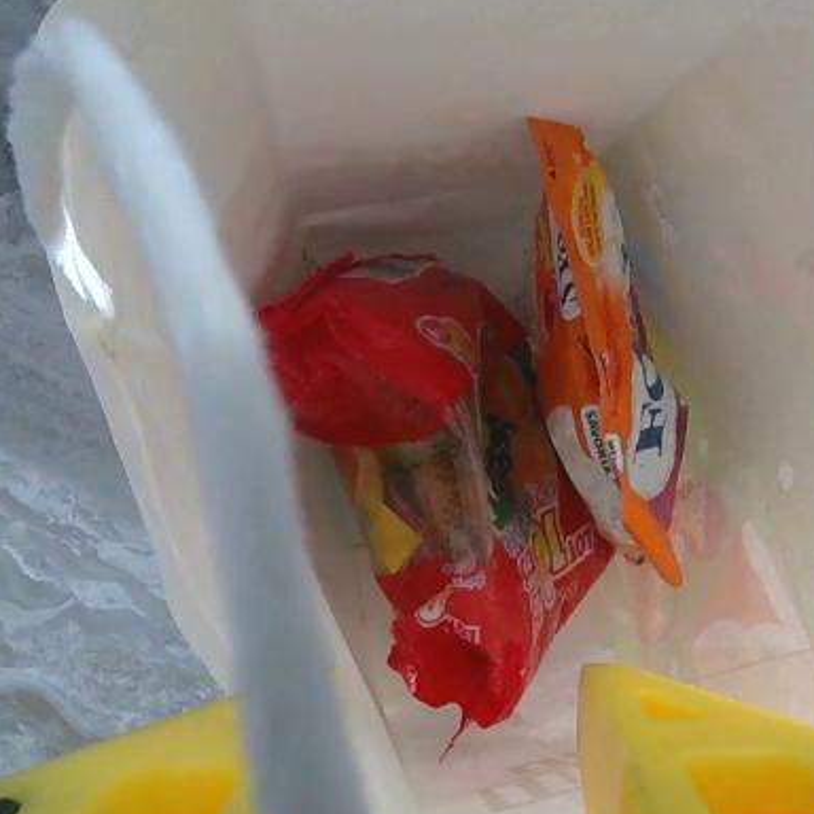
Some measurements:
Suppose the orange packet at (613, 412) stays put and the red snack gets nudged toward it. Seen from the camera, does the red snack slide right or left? right
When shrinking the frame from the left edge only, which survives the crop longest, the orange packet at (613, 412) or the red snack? the orange packet
